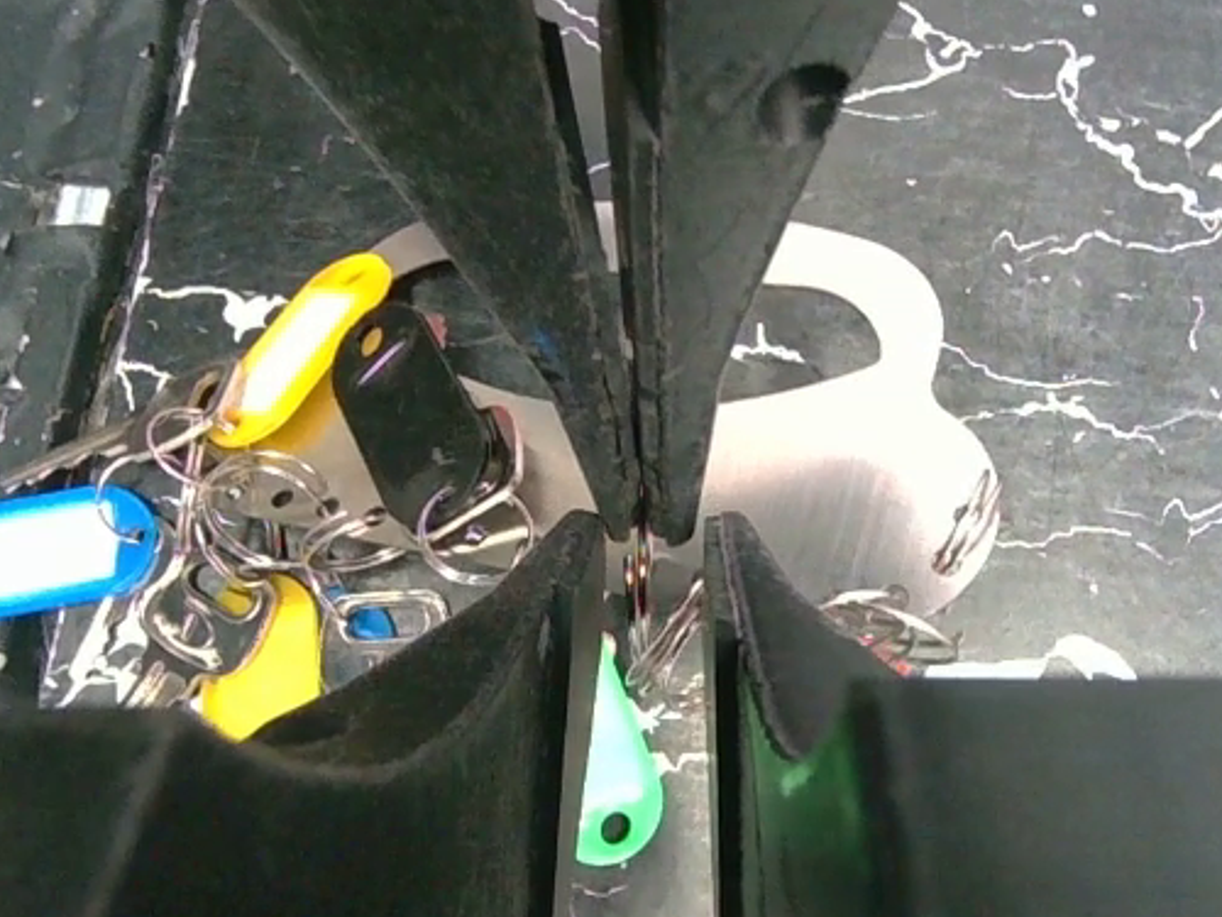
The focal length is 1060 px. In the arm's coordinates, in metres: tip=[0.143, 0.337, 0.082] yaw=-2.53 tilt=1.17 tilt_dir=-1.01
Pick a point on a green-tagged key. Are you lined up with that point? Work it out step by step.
Green-tagged key: pixel (626, 788)
Where the gripper would land if lowered straight down: (647, 527)
Offset right in the image ≈ 0.002 m
Offset up in the image ≈ -0.038 m
Image right, in the arm's axes = (cos(yaw), sin(yaw)) = (cos(-2.53), sin(-2.53)) = (-0.819, -0.574)
Image up, in the arm's axes = (-sin(yaw), cos(yaw)) = (0.574, -0.819)
Move = offset right × image right + offset up × image up = 0.002 × (-0.819, -0.574) + (-0.038) × (0.574, -0.819) = (-0.023, 0.030) m
Goal = tip + move = (0.143, 0.337) + (-0.023, 0.030) = (0.120, 0.367) m
Length of the move = √((-0.023)² + 0.030²) = 0.038 m
Lined up (within 0.02 m)? 0.038 ≥ 0.02, so no
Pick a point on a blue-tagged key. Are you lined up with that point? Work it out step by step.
Blue-tagged key: pixel (42, 551)
Where the gripper would land if lowered straight down: (647, 527)
Offset right in the image ≈ -0.109 m
Offset up in the image ≈ 0.005 m (as if seen from straight overhead; perspective puts the point's pixel below the landing spot)
Image right, in the arm's axes = (cos(yaw), sin(yaw)) = (cos(-2.53), sin(-2.53)) = (-0.819, -0.574)
Image up, in the arm's axes = (-sin(yaw), cos(yaw)) = (0.574, -0.819)
Move = offset right × image right + offset up × image up = -0.109 × (-0.819, -0.574) + 0.005 × (0.574, -0.819) = (0.092, 0.058) m
Goal = tip + move = (0.143, 0.337) + (0.092, 0.058) = (0.235, 0.395) m
Length of the move = √(0.092² + 0.058²) = 0.109 m
Lined up (within 0.02 m)? 0.109 ≥ 0.02, so no
